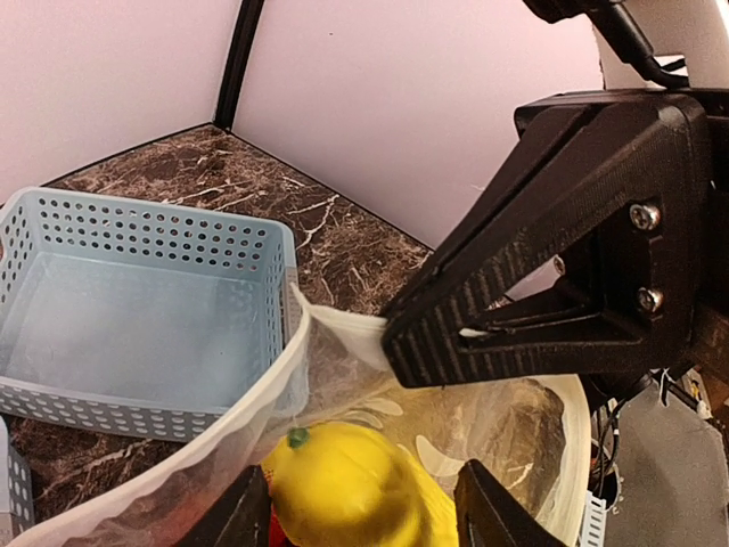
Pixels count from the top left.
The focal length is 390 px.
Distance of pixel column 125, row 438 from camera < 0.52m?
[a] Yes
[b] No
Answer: a
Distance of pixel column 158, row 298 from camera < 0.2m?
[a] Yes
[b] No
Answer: b
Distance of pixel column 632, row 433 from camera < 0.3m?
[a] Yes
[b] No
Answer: b
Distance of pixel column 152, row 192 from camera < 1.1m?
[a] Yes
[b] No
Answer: a
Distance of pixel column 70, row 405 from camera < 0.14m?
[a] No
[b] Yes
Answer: a
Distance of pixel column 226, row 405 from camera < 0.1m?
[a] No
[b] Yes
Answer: a
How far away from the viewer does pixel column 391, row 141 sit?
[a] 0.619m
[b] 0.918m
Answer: a
